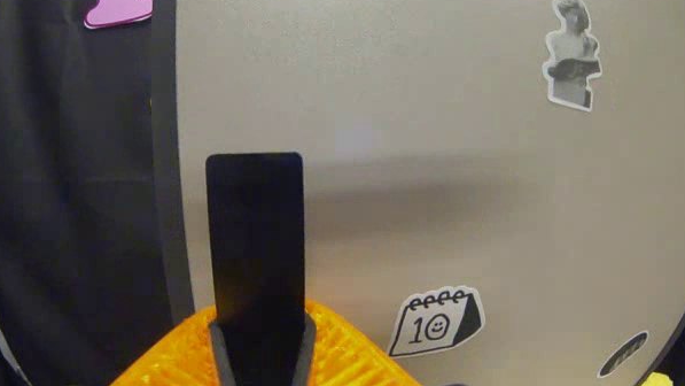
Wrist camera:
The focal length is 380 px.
The depth of the cabinet door at x=445, y=162 is 0.146 m.
Measured in 3D, the distance from the small bust at x=570, y=68 to the cabinet door at x=445, y=162 is 0.087 m.
Relative to the camera, the surface at x=541, y=143 sits at a depth of 0.149 m.
Looking through the camera, the door handle at x=255, y=265 is about 0.113 m away.
The distance of the surface at x=405, y=1 from the surface at x=523, y=271 is about 0.147 m.
The straight-line distance between the door handle at x=255, y=265 and the calendar sticker at x=436, y=321 is 0.093 m.
Measured in 3D, the distance from the surface at x=36, y=179 to the surface at x=76, y=94 is 0.244 m.
